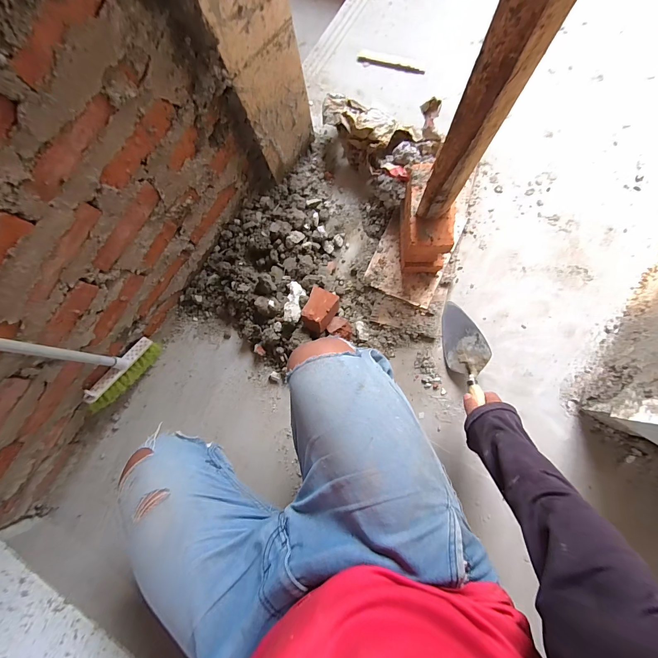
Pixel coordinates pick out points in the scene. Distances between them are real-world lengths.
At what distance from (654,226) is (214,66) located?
94.7cm

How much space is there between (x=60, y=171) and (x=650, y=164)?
3.724ft

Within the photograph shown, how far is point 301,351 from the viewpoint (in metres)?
0.463

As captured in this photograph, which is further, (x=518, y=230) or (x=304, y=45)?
(x=304, y=45)

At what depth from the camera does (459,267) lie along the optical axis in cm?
72.3

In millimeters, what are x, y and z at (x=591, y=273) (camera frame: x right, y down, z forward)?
(578, -122, 703)

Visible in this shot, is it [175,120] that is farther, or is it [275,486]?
[275,486]

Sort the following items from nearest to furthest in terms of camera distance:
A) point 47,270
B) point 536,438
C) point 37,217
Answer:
point 37,217 < point 47,270 < point 536,438

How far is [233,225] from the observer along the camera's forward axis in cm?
73.8

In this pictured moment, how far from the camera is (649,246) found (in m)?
0.704

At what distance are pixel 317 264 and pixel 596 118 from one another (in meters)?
0.756

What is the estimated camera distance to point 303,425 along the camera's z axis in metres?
0.431

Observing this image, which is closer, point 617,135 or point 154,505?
point 154,505

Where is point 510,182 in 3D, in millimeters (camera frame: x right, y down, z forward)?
(427, -343, 751)

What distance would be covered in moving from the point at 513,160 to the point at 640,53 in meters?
0.432

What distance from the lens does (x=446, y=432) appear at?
676 millimetres

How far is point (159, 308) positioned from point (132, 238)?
20.0 cm

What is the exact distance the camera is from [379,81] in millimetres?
816

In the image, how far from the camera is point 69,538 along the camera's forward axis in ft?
2.247

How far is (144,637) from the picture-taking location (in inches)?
23.91

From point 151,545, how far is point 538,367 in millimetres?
748

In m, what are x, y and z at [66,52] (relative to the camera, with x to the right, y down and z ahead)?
(-0.280, -0.295, 0.340)

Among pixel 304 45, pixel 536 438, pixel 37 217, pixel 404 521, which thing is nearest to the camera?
pixel 404 521
